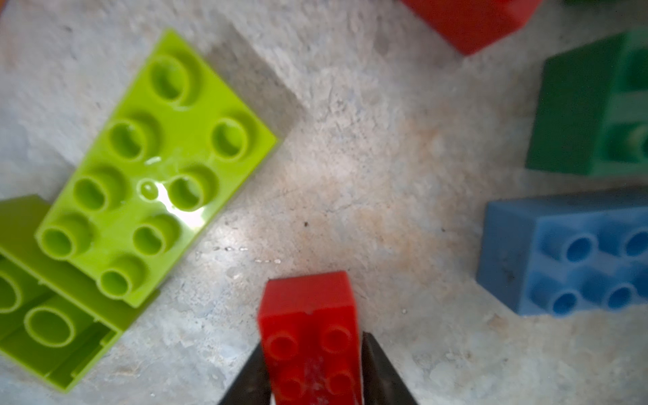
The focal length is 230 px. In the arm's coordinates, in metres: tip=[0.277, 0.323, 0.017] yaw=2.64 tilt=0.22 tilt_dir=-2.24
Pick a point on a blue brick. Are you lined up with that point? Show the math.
Blue brick: pixel (568, 252)
Where the gripper would land: (316, 342)
Offset right in the image ≈ 0.074 m
Offset up in the image ≈ 0.045 m
Image right, in the arm's axes = (cos(yaw), sin(yaw)) = (cos(2.64), sin(2.64)) = (-0.877, 0.481)
Image up, in the arm's axes = (-sin(yaw), cos(yaw)) = (-0.481, -0.877)
Move = offset right · image right + offset up · image up = 0.074 · (-0.877, 0.481) + 0.045 · (-0.481, -0.877) = (-0.087, -0.004) m
Target = tip + move = (0.277, 0.323) + (-0.087, -0.004) = (0.190, 0.319) m
Distance to move = √((-0.087)² + (-0.004)²) = 0.087 m
Lined up (within 0.02 m)? 0.087 ≥ 0.02, so no
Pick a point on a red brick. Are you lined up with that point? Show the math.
Red brick: pixel (306, 308)
Where the gripper would land: (316, 342)
Offset right in the image ≈ -0.004 m
Offset up in the image ≈ 0.028 m
Image right, in the arm's axes = (cos(yaw), sin(yaw)) = (cos(2.64), sin(2.64)) = (-0.877, 0.481)
Image up, in the arm's axes = (-sin(yaw), cos(yaw)) = (-0.481, -0.877)
Move = offset right · image right + offset up · image up = -0.004 · (-0.877, 0.481) + 0.028 · (-0.481, -0.877) = (-0.010, -0.026) m
Target = tip + move = (0.277, 0.323) + (-0.010, -0.026) = (0.267, 0.297) m
Distance to move = √((-0.010)² + (-0.026)²) = 0.028 m
Lined up (within 0.02 m)? 0.028 ≥ 0.02, so no
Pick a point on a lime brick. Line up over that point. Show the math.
Lime brick: pixel (154, 168)
Where the gripper would land: (316, 342)
Offset right in the image ≈ -0.043 m
Offset up in the image ≈ 0.069 m
Image right, in the arm's axes = (cos(yaw), sin(yaw)) = (cos(2.64), sin(2.64)) = (-0.877, 0.481)
Image up, in the arm's axes = (-sin(yaw), cos(yaw)) = (-0.481, -0.877)
Move = offset right · image right + offset up · image up = -0.043 · (-0.877, 0.481) + 0.069 · (-0.481, -0.877) = (0.005, -0.081) m
Target = tip + move = (0.277, 0.323) + (0.005, -0.081) = (0.282, 0.242) m
Distance to move = √(0.005² + (-0.081)²) = 0.081 m
Lined up already (within 0.02 m)? 0.081 ≥ 0.02, so no
